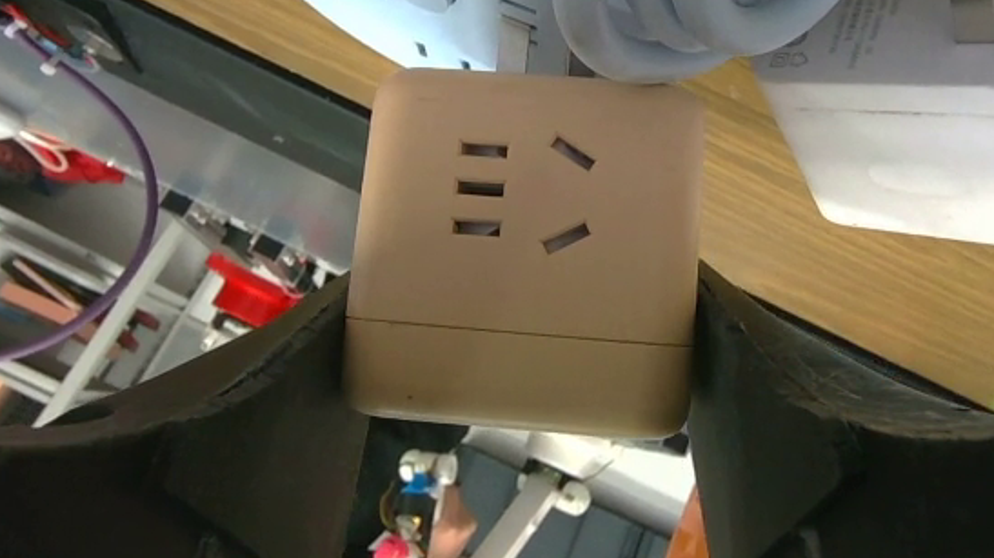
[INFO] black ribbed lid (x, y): Not found
[INFO] tan cube plug adapter pixel: (524, 259)
